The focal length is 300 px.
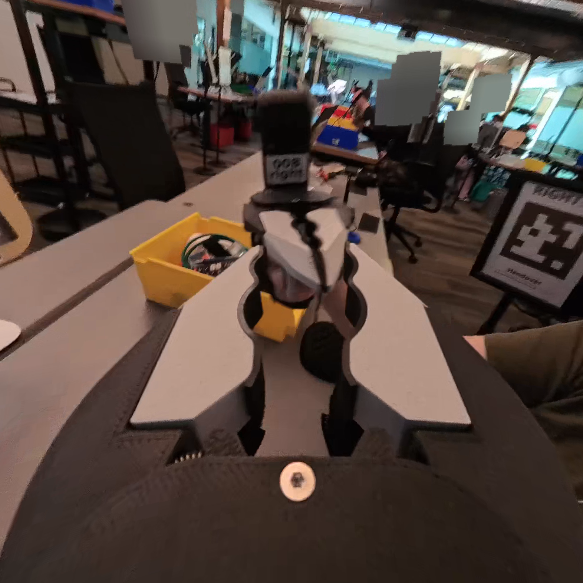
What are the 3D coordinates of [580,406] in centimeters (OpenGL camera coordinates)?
(32.7, -12.7, -32.9)

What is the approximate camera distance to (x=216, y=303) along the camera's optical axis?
0.321 ft

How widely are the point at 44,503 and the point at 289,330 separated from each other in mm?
455

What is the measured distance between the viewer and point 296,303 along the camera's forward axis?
0.938ft

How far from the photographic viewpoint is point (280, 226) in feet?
0.707

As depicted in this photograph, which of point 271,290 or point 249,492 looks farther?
point 271,290

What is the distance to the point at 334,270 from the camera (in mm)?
176

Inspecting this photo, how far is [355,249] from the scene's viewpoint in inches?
4.79

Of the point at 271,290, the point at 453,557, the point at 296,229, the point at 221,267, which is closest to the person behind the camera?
the point at 453,557

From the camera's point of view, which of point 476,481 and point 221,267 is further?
point 221,267

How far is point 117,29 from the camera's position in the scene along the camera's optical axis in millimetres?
1901

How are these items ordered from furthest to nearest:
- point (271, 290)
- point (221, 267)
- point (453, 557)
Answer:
point (221, 267)
point (271, 290)
point (453, 557)

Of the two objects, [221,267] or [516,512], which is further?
[221,267]

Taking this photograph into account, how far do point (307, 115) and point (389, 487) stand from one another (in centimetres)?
25.9

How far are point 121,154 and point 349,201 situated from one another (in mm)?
910

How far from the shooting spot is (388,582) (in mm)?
42

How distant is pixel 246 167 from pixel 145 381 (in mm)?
1590

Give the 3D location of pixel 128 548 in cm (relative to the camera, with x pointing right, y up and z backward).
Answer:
(-2.3, -3.7, -4.7)

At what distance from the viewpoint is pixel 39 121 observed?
370.8 centimetres

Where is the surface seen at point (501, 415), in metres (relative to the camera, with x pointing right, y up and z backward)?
(0.045, -0.026, -0.063)

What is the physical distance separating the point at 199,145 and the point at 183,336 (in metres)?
5.016

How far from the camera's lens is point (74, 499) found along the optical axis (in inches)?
2.22
